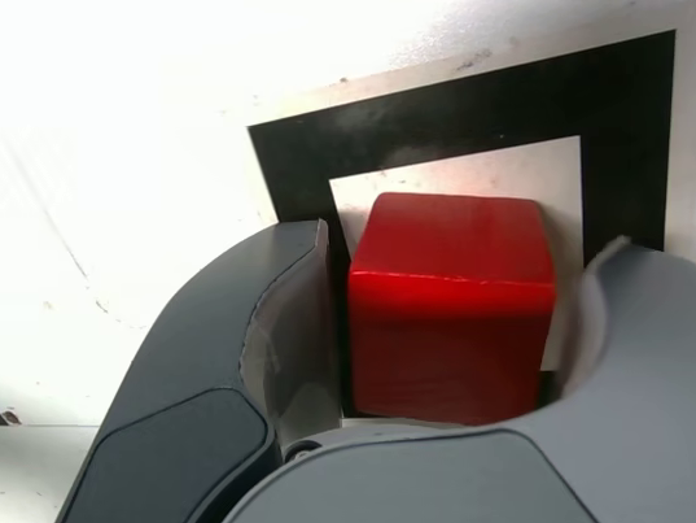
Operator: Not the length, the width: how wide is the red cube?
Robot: About 4.0cm.
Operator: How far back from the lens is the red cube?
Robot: About 10.0cm.
